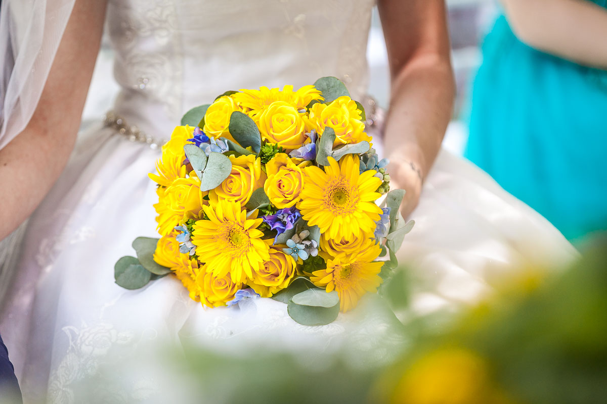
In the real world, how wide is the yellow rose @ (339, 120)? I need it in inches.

Approximately 2.7 in

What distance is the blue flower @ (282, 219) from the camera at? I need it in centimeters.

Approximately 67.8 cm

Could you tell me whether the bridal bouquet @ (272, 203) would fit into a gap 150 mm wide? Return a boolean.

False

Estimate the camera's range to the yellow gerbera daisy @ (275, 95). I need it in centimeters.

Approximately 74.0 cm

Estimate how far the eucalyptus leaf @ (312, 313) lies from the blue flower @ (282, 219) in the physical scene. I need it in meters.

Approximately 0.104 m

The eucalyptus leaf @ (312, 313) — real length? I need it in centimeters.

Approximately 5.1 cm

